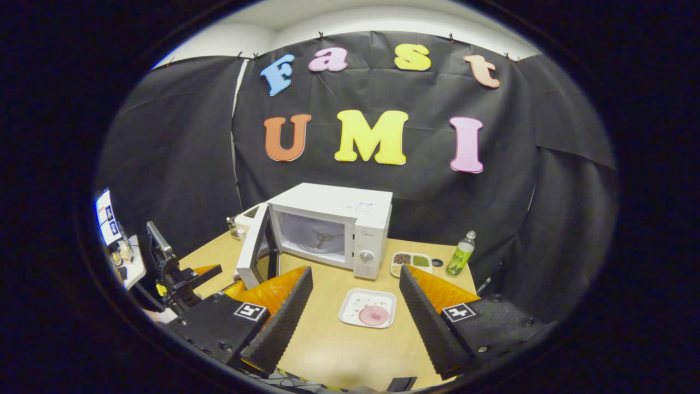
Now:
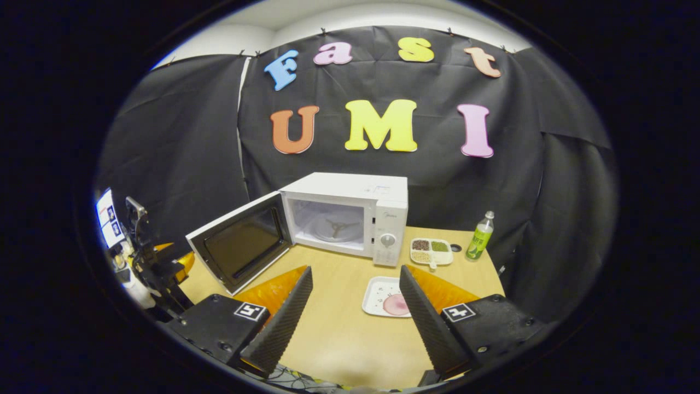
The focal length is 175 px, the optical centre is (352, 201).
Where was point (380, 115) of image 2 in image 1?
[371, 126]
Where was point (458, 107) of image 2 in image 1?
[451, 120]
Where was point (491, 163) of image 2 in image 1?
[481, 178]
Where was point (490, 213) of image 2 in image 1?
[471, 233]
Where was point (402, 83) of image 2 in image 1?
[395, 93]
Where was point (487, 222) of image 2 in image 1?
[468, 241]
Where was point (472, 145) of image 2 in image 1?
[462, 160]
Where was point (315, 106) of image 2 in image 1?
[307, 114]
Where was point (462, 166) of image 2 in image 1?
[450, 180]
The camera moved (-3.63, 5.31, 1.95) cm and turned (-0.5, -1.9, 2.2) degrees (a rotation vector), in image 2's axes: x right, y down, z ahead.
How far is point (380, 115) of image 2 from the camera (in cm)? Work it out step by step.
Same point in image 1: (371, 126)
Lens distortion: too large to triangulate
Depth: about 76.1 cm
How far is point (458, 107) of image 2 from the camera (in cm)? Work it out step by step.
Same point in image 1: (451, 120)
Lens distortion: too large to triangulate
Depth: about 60.4 cm
